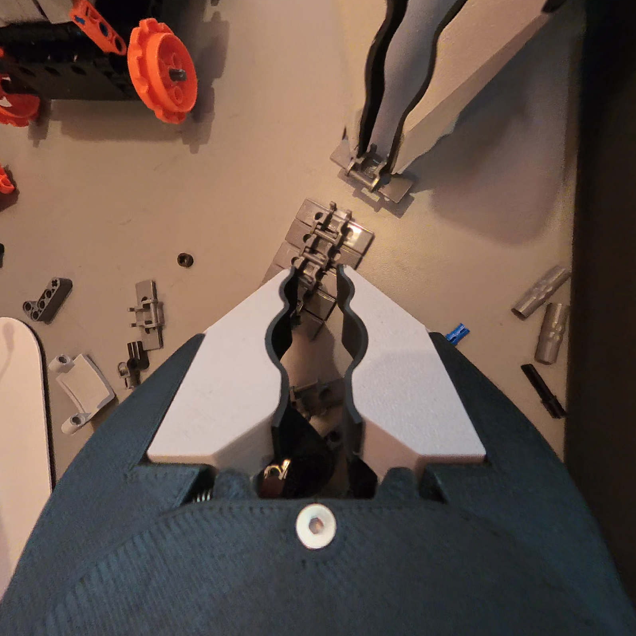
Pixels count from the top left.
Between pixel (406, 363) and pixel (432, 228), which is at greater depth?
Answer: Pixel (432, 228) is deeper.
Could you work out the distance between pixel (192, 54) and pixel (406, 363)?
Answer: 20.5 centimetres
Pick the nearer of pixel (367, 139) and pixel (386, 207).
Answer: Should be pixel (367, 139).
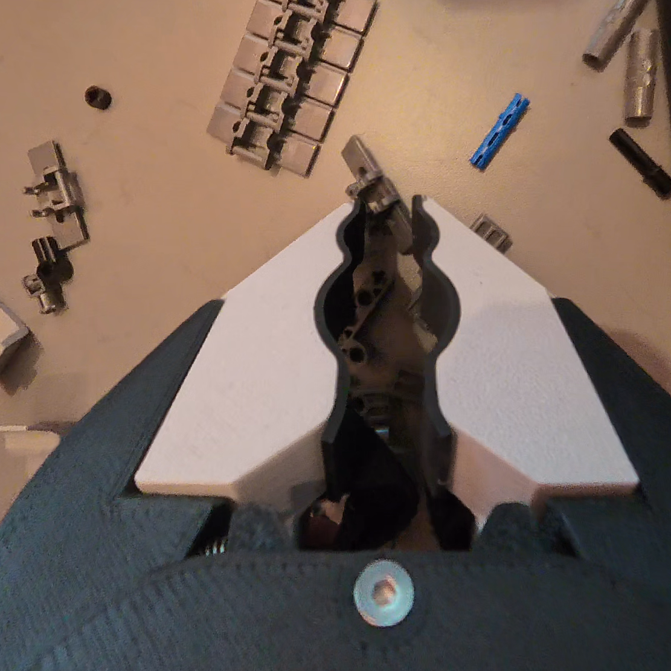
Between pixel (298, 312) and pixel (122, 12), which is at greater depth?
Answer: Pixel (122, 12) is deeper.
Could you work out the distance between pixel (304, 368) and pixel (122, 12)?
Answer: 16.0 centimetres
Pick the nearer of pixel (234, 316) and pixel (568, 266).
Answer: Should be pixel (234, 316).
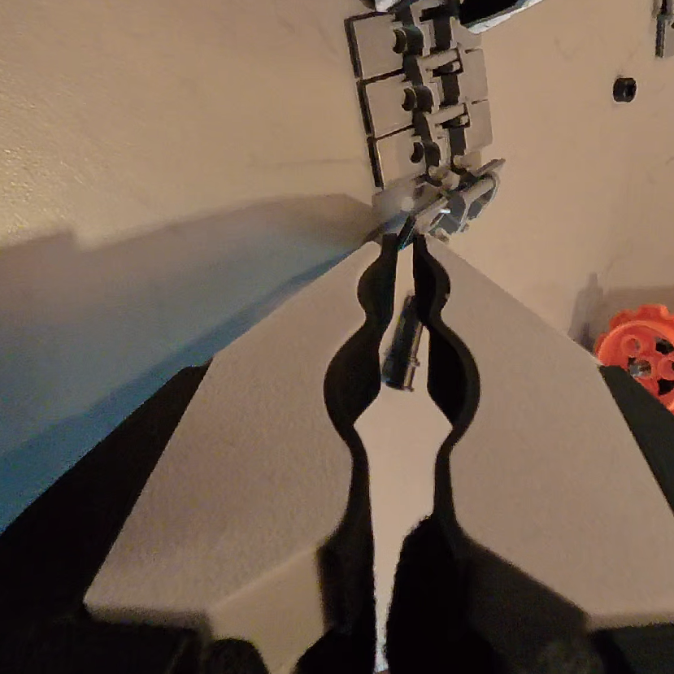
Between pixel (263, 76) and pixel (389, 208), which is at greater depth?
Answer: Pixel (389, 208) is deeper.
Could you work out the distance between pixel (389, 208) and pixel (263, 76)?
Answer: 4.2 centimetres
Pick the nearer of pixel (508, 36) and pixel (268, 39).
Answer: Should be pixel (268, 39).
